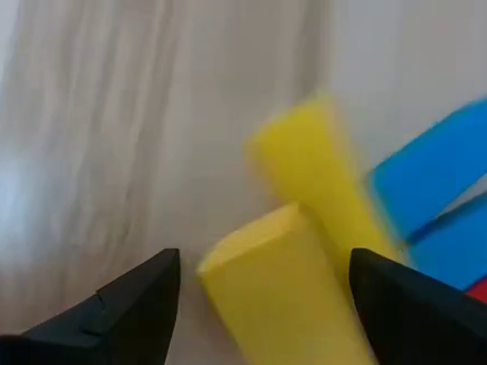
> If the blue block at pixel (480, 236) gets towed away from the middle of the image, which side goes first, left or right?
right
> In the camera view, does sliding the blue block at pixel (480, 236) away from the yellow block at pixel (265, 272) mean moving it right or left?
right
